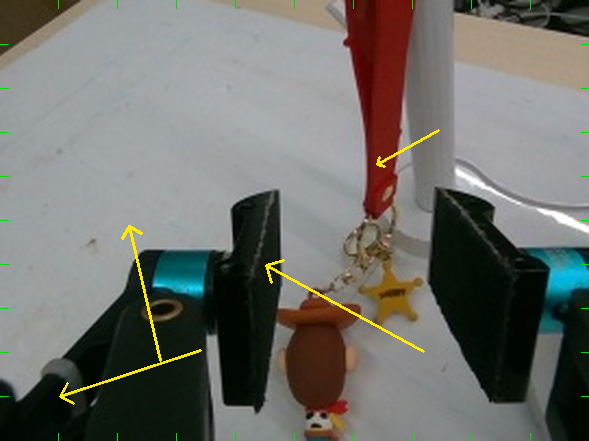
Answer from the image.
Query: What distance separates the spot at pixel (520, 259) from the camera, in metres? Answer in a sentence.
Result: The distance between the lens and the spot at pixel (520, 259) is 0.08 meters.
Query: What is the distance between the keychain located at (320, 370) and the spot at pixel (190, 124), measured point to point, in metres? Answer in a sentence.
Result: The real-world distance between the keychain located at (320, 370) and the spot at pixel (190, 124) is approximately 0.23 meters.
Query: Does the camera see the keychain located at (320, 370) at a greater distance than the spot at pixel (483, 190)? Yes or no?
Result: No
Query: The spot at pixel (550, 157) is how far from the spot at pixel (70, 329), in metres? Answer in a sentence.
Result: distance from the spot at pixel (70, 329) to the spot at pixel (550, 157) is roughly 0.28 meters
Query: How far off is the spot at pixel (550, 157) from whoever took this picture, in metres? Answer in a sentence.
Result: In camera coordinates, the spot at pixel (550, 157) has a depth of 0.25 meters.
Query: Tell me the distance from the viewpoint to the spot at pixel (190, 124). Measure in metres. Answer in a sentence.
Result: The distance between the lens and the spot at pixel (190, 124) is 0.36 meters.
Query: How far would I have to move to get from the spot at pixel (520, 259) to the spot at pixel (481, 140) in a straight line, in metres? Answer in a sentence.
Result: The distance separating the spot at pixel (520, 259) and the spot at pixel (481, 140) is roughly 0.22 meters.
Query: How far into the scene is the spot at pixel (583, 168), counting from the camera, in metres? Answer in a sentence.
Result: From where the picture was taken, the spot at pixel (583, 168) is about 0.24 meters away.
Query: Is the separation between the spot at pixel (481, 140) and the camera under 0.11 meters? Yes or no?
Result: No
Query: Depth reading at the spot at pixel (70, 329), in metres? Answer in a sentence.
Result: Measured from the camera, the spot at pixel (70, 329) is 0.27 meters away.
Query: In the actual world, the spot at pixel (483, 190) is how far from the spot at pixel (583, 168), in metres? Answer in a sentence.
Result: The straight-line distance between the spot at pixel (483, 190) and the spot at pixel (583, 168) is 0.06 meters.
